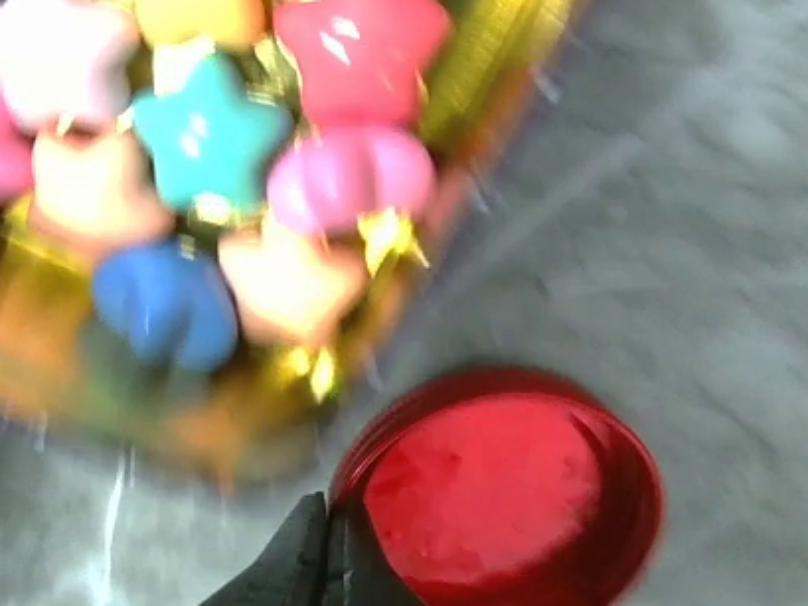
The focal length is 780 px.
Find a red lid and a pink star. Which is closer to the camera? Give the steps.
Red lid: pixel (512, 498), depth ≈ 15.6 cm
Pink star: pixel (56, 48), depth ≈ 10.9 cm
Depths: 10.9 < 15.6
Closer: pink star
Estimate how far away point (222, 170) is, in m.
0.116
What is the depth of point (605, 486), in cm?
15.6
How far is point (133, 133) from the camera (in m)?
0.117
